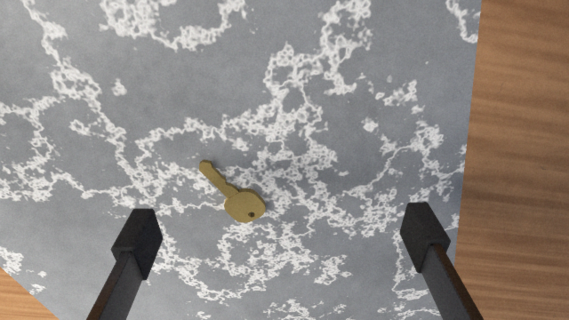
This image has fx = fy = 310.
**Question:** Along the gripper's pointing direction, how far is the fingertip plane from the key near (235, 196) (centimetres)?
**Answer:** The key near (235, 196) is 3.4 cm ahead.

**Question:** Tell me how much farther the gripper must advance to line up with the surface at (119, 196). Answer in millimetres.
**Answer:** Close to 38 mm.

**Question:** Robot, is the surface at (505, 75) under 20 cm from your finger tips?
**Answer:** yes

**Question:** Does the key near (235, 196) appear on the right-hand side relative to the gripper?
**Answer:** no

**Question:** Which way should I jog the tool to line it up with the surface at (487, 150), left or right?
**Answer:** Right, no doubt.

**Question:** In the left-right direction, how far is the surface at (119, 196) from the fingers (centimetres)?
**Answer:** Just about 9.1 cm left.

